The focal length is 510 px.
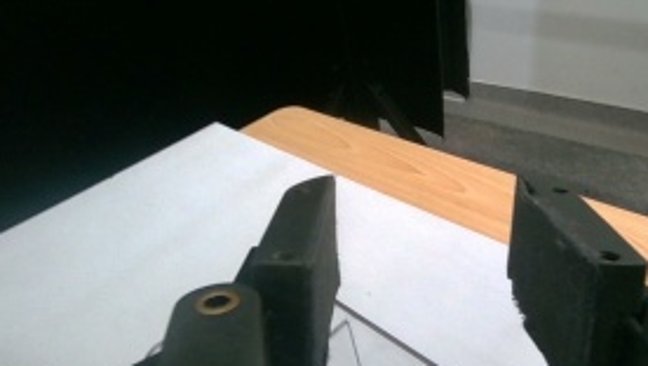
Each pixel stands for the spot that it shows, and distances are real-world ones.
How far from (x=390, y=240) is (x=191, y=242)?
154mm

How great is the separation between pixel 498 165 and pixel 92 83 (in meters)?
1.108

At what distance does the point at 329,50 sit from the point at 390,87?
0.635 feet

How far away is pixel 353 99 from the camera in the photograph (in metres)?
1.400

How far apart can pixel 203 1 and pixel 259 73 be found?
0.199 metres

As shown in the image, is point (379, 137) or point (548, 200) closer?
point (548, 200)

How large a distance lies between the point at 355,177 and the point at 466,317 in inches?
7.98

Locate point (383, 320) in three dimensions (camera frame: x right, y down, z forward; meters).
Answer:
(0.036, 0.081, 0.296)

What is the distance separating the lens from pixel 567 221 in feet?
0.262

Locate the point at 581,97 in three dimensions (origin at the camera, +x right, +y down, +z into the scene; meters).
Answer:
(0.834, -0.279, 1.573)

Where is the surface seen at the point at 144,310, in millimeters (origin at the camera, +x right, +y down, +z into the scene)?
(-117, 85, 350)

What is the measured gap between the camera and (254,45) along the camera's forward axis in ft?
3.617

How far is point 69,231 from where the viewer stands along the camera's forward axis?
17.75 inches

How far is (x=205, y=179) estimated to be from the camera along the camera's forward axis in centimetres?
47.7

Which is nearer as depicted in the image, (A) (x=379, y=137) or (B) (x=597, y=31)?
(A) (x=379, y=137)

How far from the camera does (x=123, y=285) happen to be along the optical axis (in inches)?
14.84

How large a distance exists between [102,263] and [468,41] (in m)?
1.647

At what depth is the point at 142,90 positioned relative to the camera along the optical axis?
0.944 m

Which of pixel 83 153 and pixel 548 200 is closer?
pixel 548 200

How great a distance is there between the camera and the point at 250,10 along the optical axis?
1069mm

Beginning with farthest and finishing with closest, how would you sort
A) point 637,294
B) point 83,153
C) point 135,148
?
point 135,148 → point 83,153 → point 637,294

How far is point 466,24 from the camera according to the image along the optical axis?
174.8cm

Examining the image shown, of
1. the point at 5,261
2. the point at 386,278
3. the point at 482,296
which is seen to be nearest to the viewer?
the point at 482,296
